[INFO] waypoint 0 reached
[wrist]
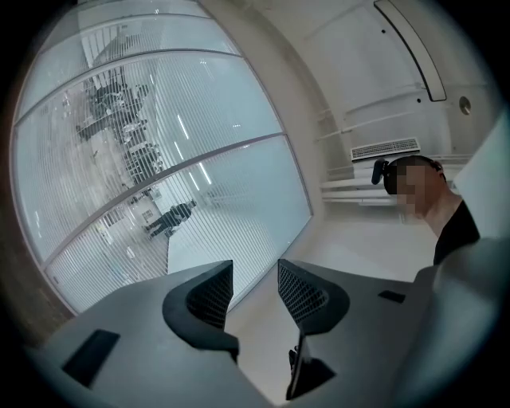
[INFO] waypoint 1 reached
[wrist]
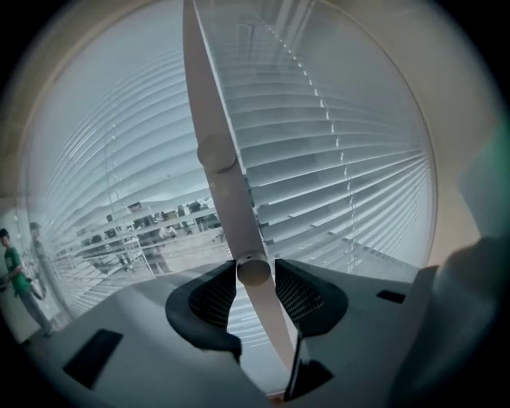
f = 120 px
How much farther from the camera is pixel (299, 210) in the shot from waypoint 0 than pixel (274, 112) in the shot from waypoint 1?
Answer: 41.0 inches
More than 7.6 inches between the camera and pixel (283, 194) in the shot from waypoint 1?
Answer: no
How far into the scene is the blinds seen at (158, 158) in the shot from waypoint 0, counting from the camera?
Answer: 19.7 inches
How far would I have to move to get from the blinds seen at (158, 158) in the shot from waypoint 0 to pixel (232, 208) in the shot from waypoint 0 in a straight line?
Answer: 19.9 inches
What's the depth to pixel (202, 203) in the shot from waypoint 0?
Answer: 25.5 inches
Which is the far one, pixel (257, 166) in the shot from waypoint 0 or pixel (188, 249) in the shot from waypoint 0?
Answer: pixel (257, 166) in the shot from waypoint 0
